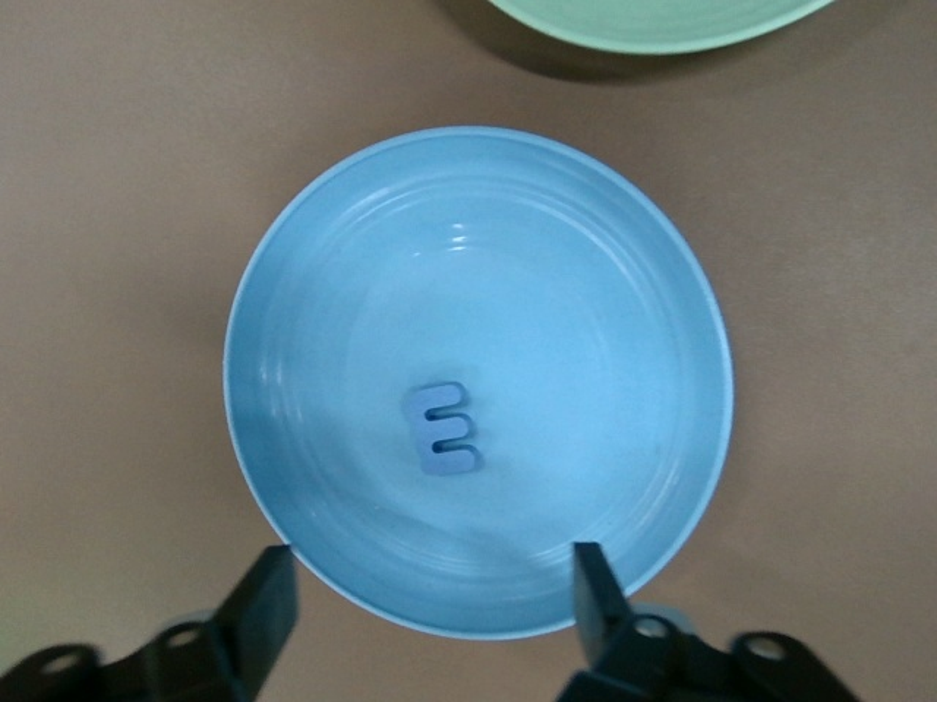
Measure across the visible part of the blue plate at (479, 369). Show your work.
Actual size ≈ 20.0 cm
Opposite edges: (254, 495), (700, 267)
Apparent size = √((700 − 254)² + (495 − 267)²) = 501 px
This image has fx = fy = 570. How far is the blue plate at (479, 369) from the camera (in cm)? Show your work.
Depth = focal length × actual size / apparent size = 570 × 20.0 / 501 = 22.8 cm
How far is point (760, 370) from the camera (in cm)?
22.0
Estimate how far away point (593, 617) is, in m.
0.125
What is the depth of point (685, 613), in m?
0.236
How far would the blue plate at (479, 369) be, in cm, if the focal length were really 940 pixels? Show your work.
Depth = focal length × actual size / apparent size = 940 × 20.0 / 501 = 37.5 cm
